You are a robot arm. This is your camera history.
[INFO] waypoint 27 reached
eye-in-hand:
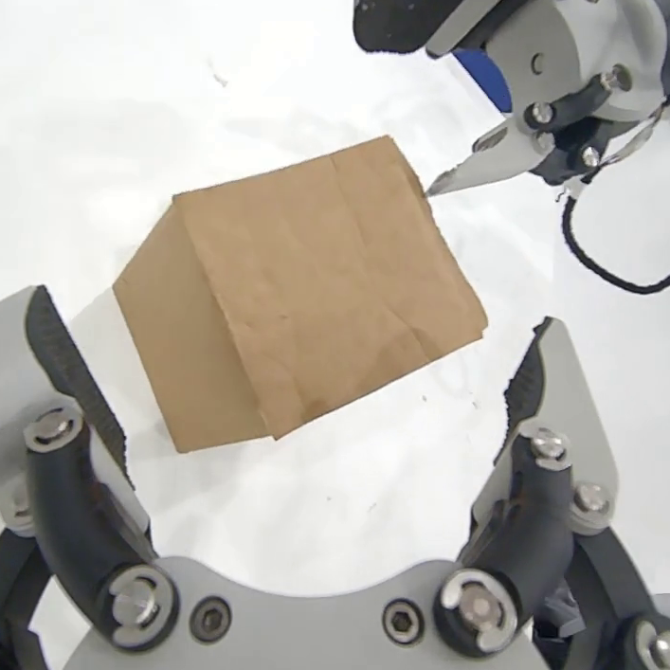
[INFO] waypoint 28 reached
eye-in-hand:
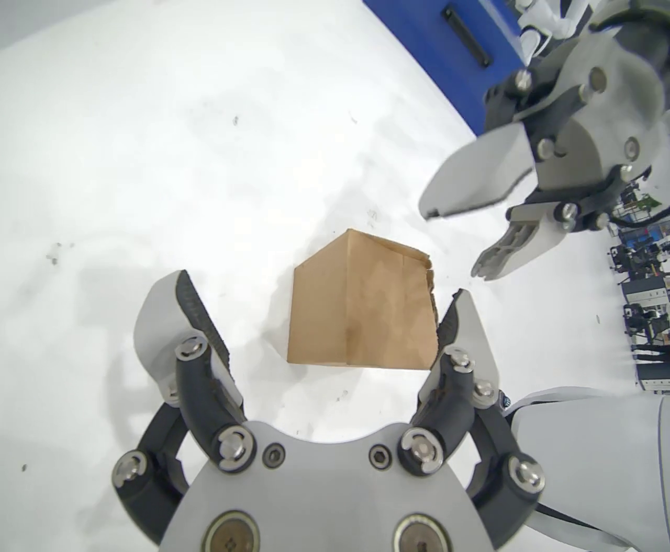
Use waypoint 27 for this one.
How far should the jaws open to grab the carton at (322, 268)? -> 0.078 m
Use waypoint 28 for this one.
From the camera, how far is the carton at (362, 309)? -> 0.143 m
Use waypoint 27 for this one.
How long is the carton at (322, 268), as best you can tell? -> 0.129 m
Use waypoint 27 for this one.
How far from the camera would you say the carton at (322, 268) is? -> 0.146 m
